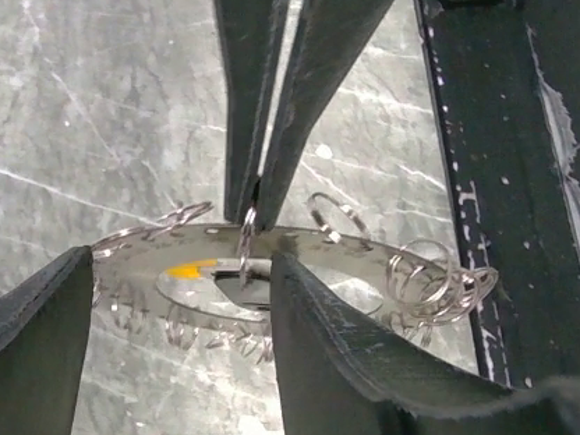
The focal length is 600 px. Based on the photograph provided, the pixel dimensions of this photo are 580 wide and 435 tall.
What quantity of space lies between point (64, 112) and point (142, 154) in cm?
7.1

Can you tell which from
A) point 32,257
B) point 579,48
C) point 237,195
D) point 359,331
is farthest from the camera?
point 579,48

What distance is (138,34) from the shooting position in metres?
0.43

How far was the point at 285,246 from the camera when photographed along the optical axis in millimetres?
170

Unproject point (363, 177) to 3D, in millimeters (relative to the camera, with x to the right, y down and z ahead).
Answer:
(45, -26, 393)

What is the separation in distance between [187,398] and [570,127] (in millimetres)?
286

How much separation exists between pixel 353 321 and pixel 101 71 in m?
0.38

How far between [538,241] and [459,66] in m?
0.12

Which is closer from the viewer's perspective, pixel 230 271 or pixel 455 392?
pixel 455 392

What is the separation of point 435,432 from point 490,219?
1.148 feet

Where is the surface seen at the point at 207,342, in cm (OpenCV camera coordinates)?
(-5.1, 7.5, 36.2)

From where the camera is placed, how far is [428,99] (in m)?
0.41

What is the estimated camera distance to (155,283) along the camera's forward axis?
0.17 meters

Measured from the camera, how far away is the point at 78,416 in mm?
350

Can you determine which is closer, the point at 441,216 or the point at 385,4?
the point at 385,4

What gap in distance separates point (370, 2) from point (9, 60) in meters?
0.40

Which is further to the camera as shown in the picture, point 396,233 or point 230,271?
point 396,233

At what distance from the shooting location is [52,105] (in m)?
0.42

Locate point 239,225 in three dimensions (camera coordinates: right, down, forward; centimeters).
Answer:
(-1.4, 0.2, 16.1)

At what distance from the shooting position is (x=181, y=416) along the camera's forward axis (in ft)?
1.15

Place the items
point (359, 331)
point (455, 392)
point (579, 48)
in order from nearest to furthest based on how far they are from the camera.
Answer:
1. point (455, 392)
2. point (359, 331)
3. point (579, 48)

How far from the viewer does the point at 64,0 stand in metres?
0.45

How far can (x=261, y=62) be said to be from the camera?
0.13 metres
